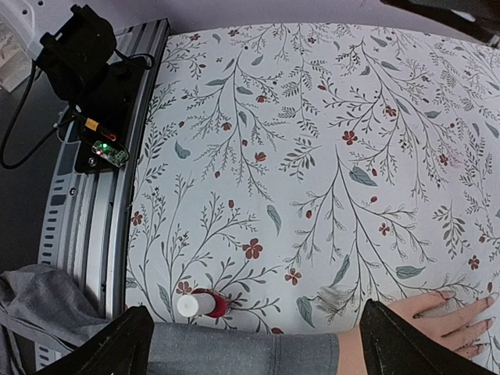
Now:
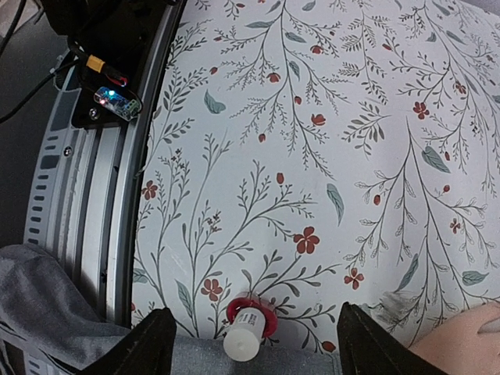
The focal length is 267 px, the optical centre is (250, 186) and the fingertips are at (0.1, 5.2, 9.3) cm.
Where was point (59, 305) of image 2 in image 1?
[69, 306]
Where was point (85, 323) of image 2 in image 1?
[89, 318]
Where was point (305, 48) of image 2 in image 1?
[251, 98]
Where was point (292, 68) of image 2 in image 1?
[241, 117]
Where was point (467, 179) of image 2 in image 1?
[395, 189]
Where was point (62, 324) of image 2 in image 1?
[71, 319]
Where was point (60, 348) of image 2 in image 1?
[70, 333]
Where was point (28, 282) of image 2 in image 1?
[45, 288]
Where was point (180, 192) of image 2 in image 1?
[158, 219]
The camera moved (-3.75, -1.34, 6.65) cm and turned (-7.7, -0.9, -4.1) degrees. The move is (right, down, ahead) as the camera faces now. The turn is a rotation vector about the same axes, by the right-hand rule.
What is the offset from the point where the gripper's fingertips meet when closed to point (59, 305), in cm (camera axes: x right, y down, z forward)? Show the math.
Match in image 1: (69, 306)
Lens distortion: large, but it mostly cancels out here
Corrected for the turn = (69, 306) rotated by (7.7, 0.9, 4.1) degrees = (77, 252)
Disparity in y = 252 - 305 = -53 px
Pixels from centre = 252 - 186 = 66 px
Depth = (focal length · move down - pixels from centre · move ahead) / disparity = (267 · (-1.34) - 66 · 6.65) / (-53) = (-357.78 - 438.9) / (-53) = -796.68 / (-53) = 15.0 cm
Right of the camera ≈ -14.3 cm
Down from the camera ≈ 9.0 cm
From the fingertips = (right, down, depth) - fingertips = (-14.3, 9.0, 15.0) - (0.1, 5.2, 9.3) = (-14.4, 3.8, 5.7) cm
If I closed now, would that point be between the fingertips? no
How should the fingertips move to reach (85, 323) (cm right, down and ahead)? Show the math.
Match in image 1: (89, 318)
Lens distortion: large, but it mostly cancels out here
Corrected for the turn = (89, 318) rotated by (7.7, 0.9, 4.1) degrees = (95, 264)
Disparity in y = 264 - 323 = -59 px
Pixels from centre = 264 - 186 = 78 px
Depth = (focal length · move down - pixels from centre · move ahead) / disparity = (267 · (-1.34) - 78 · 6.65) / (-59) = (-357.78 - 518.7) / (-59) = -876.48 / (-59) = 14.9 cm
Right of the camera ≈ -11.9 cm
Down from the camera ≈ 9.9 cm
From the fingertips = (right, down, depth) - fingertips = (-11.9, 9.9, 14.9) - (0.1, 5.2, 9.3) = (-12.0, 4.7, 5.6) cm
If I closed now, would that point be between the fingertips? no
